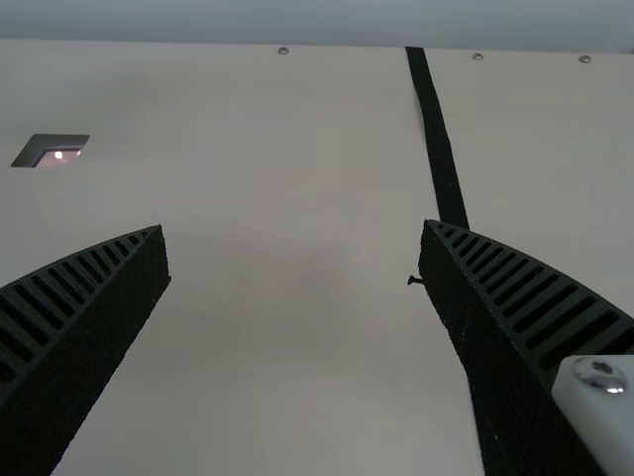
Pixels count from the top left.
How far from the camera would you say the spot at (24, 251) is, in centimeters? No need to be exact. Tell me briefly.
The spot at (24, 251) is at a depth of 32 cm.
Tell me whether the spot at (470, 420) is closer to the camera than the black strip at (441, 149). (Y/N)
Y
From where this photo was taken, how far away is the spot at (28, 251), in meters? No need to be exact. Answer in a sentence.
In this image, the depth of the spot at (28, 251) is roughly 0.32 m.
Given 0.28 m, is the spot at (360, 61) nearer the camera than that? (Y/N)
N
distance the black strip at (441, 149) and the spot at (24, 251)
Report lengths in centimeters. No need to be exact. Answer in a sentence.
In the real scene, the black strip at (441, 149) and the spot at (24, 251) are separated by 39 cm, point to point.
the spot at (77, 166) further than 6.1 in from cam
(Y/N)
Y
